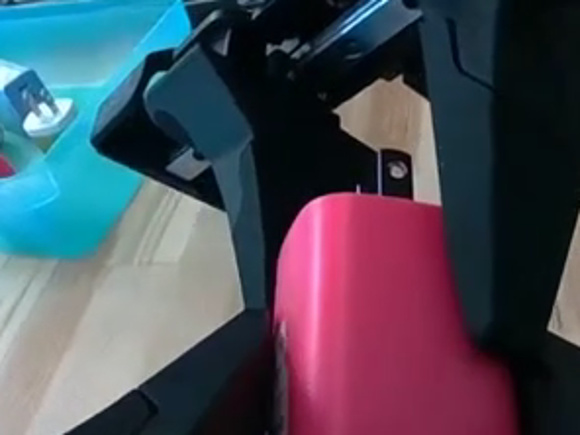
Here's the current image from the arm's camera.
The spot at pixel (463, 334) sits 0.091 meters from the camera.
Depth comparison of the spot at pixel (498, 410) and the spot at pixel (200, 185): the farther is the spot at pixel (200, 185).
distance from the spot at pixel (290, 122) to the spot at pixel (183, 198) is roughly 0.234 meters
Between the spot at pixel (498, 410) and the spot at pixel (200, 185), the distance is 0.130 meters.
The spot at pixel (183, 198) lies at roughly 0.374 meters from the camera.
